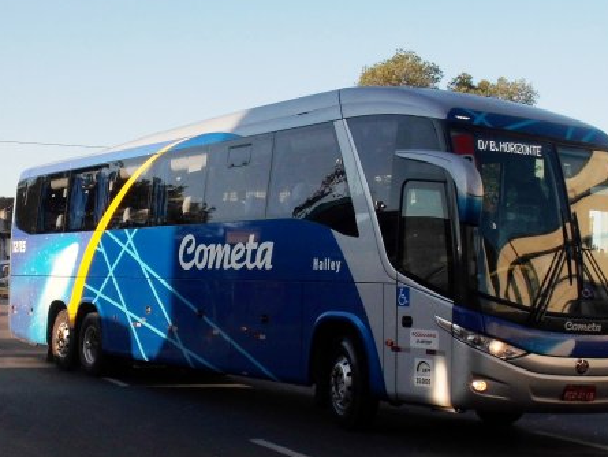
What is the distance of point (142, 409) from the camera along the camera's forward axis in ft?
38.7

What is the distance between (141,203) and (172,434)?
5.24m

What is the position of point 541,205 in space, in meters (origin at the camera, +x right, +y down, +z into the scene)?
(2.21, -0.21, 9.39)

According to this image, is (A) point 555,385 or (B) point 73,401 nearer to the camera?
(A) point 555,385

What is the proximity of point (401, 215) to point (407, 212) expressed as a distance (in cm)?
10

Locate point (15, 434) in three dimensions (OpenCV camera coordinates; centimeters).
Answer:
(-276, 197, 974)

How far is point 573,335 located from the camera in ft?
29.9

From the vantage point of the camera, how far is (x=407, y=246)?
31.8 feet

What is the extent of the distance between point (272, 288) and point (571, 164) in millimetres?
3705

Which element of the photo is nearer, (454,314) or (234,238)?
(454,314)

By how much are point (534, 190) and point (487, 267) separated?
0.98m

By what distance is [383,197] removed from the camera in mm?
10010

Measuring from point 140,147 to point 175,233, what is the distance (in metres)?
2.08

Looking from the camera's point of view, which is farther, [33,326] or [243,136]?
[33,326]

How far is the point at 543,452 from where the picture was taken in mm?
9595

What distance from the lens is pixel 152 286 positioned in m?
14.0

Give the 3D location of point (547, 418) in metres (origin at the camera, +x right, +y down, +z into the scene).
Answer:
(2.93, 2.28, 12.14)

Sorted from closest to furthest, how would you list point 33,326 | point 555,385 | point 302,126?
point 555,385
point 302,126
point 33,326

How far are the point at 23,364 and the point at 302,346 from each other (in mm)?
7500

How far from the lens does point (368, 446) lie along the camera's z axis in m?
9.52

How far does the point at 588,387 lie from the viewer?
913 cm

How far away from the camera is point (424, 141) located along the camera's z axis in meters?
9.60

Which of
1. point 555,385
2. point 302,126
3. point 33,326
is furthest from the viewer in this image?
point 33,326
